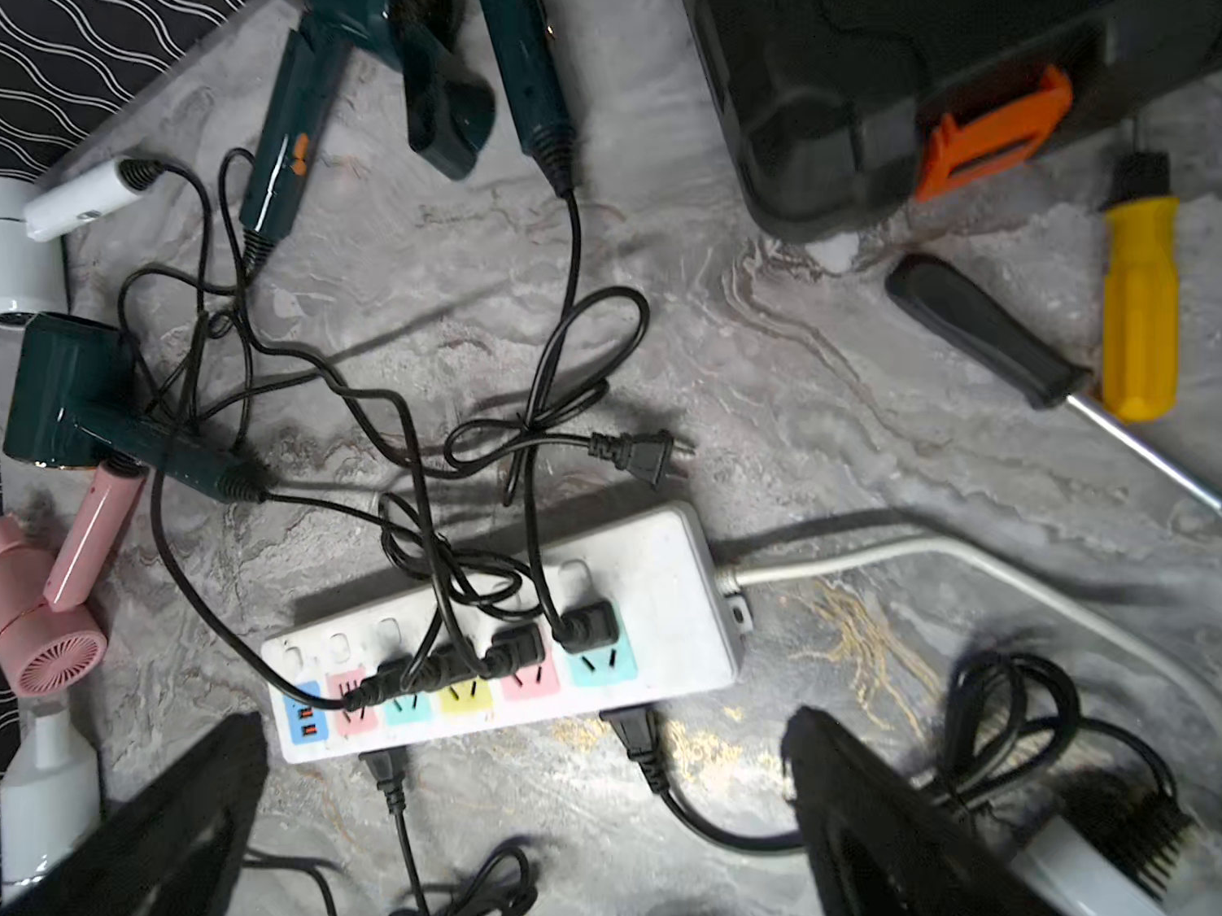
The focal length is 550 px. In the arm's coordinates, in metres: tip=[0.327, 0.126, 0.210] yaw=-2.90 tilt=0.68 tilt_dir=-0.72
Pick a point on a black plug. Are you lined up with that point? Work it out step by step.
Black plug: at (633, 721)
Spot straight below the gripper: (692, 584)
Error right in the picture ≈ -0.032 m
Error up in the picture ≈ -0.066 m
Picture right, in the arm's axes = (cos(yaw), sin(yaw)) = (cos(-2.90), sin(-2.90)) = (-0.971, -0.239)
Picture up, in the arm's axes = (-sin(yaw), cos(yaw)) = (0.239, -0.971)
Move = error right × picture right + error up × picture up = -0.032 × (-0.971, -0.239) + (-0.066) × (0.239, -0.971) = (0.015, 0.072) m
Goal = tip + move = (0.327, 0.126) + (0.015, 0.072) = (0.342, 0.198) m
Distance to move = √(0.015² + 0.072²) = 0.074 m
Lined up (within 0.02 m)? 0.074 ≥ 0.02, so no
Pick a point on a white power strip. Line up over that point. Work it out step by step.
White power strip: at (639, 564)
Spot straight below the gripper: (692, 584)
Error right in the picture ≈ -0.024 m
Error up in the picture ≈ 0.007 m
Picture right, in the arm's axes = (cos(yaw), sin(yaw)) = (cos(-2.90), sin(-2.90)) = (-0.971, -0.239)
Picture up, in the arm's axes = (-sin(yaw), cos(yaw)) = (0.239, -0.971)
Move = error right × picture right + error up × picture up = -0.024 × (-0.971, -0.239) + 0.007 × (0.239, -0.971) = (0.025, -0.001) m
Goal = tip + move = (0.327, 0.126) + (0.025, -0.001) = (0.352, 0.125) m
Distance to move = √(0.025² + (-0.001)²) = 0.025 m
Lined up before the move (within 0.02 m)? 0.025 ≥ 0.02, so no
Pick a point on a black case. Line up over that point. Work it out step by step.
Black case: at (844, 46)
Spot straight below the gripper: (692, 584)
Error right in the picture ≈ 0.063 m
Error up in the picture ≈ 0.180 m
Picture right, in the arm's axes = (cos(yaw), sin(yaw)) = (cos(-2.90), sin(-2.90)) = (-0.971, -0.239)
Picture up, in the arm's axes = (-sin(yaw), cos(yaw)) = (0.239, -0.971)
Move = error right × picture right + error up × picture up = 0.063 × (-0.971, -0.239) + 0.180 × (0.239, -0.971) = (-0.018, -0.190) m
Goal = tip + move = (0.327, 0.126) + (-0.018, -0.190) = (0.309, -0.064) m
Distance to move = √((-0.018)² + (-0.190)²) = 0.191 m
Lined up before the move (within 0.02 m)? 0.191 ≥ 0.02, so no
